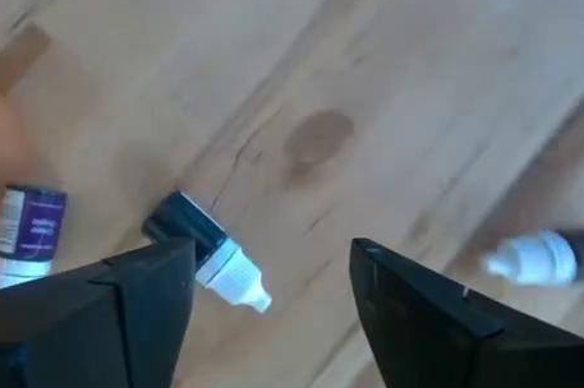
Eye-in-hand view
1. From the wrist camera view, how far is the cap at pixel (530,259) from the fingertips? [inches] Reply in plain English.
Straight-line range from the fingertips to the cap at pixel (530,259): 3 in.
